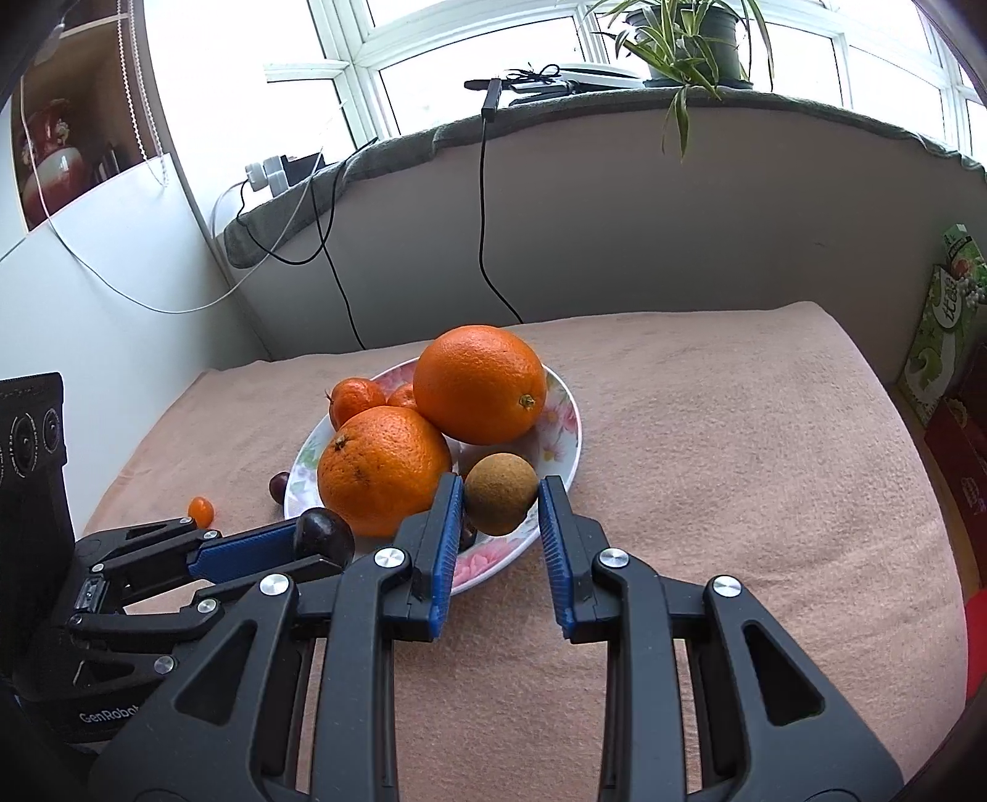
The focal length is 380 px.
- width of the brown round fruit at pixel x=501, y=483: 2.3 cm
- the flowered plate at pixel x=553, y=446 depth value: 18.9 cm
